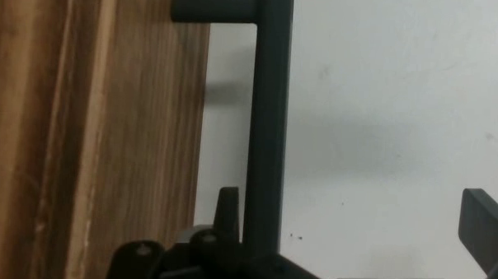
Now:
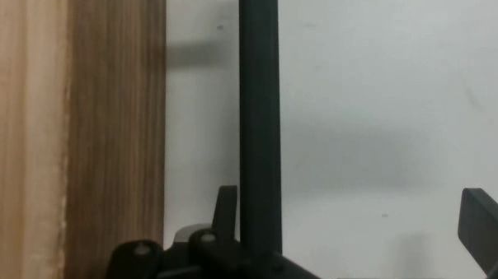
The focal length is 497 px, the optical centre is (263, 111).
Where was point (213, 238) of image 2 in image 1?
on the gripper
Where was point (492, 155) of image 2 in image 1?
out of view
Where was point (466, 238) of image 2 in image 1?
on the gripper
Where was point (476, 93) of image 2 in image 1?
out of view
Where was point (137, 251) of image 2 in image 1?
on the gripper
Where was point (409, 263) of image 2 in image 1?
out of view
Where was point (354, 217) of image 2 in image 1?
out of view
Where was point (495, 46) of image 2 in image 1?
out of view
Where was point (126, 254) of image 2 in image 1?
on the gripper
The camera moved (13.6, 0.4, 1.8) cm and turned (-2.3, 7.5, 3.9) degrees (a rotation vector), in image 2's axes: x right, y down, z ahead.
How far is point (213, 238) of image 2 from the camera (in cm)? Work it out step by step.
Match in image 1: it moves with the camera, so can't triangulate
Depth ≈ 12.9 cm
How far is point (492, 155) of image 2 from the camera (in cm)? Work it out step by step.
Match in image 1: out of view, so can't triangulate
Depth ≈ 23.6 cm
